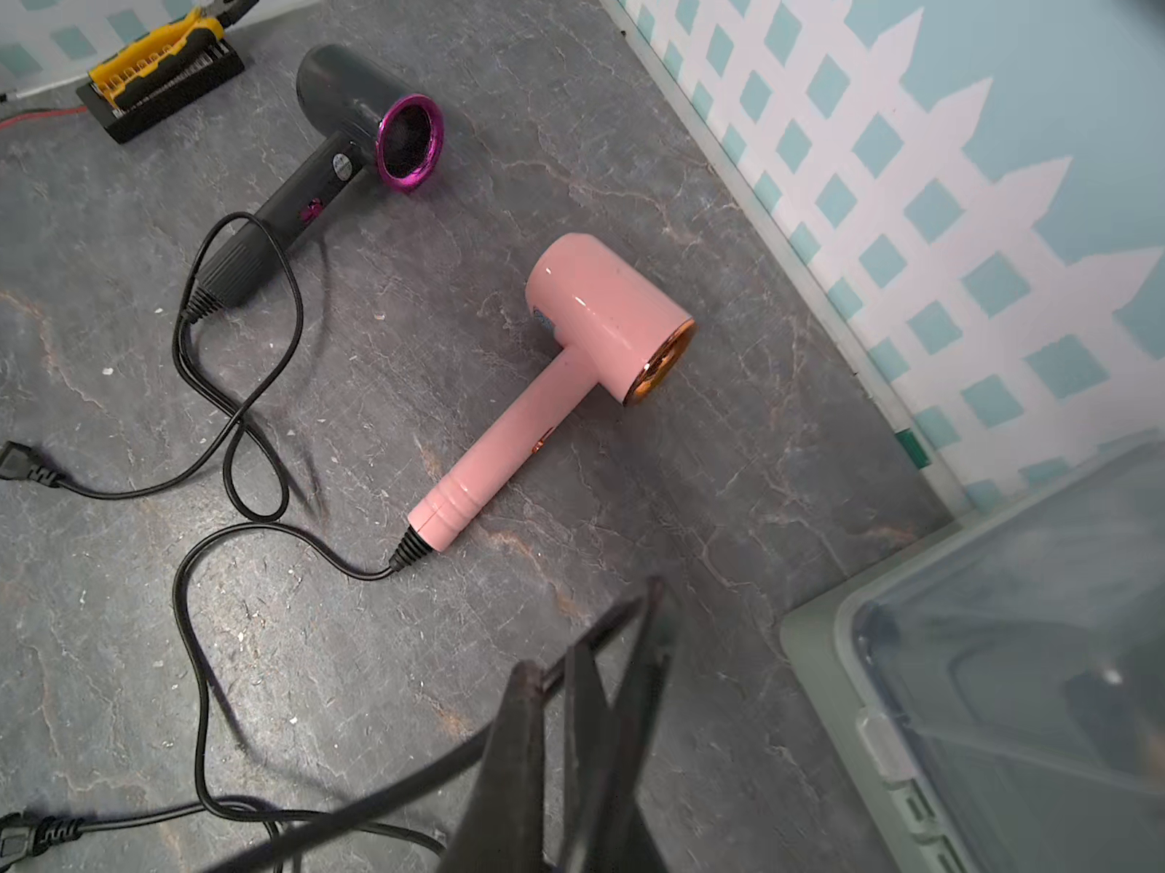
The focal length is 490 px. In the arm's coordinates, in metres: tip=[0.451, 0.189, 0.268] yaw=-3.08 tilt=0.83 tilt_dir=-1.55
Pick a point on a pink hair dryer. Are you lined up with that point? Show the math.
Pink hair dryer: pixel (622, 332)
Spot straight below the gripper: (526, 648)
Error right in the image ≈ 0.059 m
Error up in the image ≈ 0.184 m
Image right, in the arm's axes = (cos(yaw), sin(yaw)) = (cos(-3.08), sin(-3.08)) = (-0.998, -0.062)
Image up, in the arm's axes = (-sin(yaw), cos(yaw)) = (0.062, -0.998)
Move = error right × image right + error up × image up = 0.059 × (-0.998, -0.062) + 0.184 × (0.062, -0.998) = (-0.047, -0.187) m
Target = tip + move = (0.451, 0.189) + (-0.047, -0.187) = (0.404, 0.002) m
Length of the move = √((-0.047)² + (-0.187)²) = 0.193 m
Lined up (within 0.02 m)? 0.193 ≥ 0.02, so no
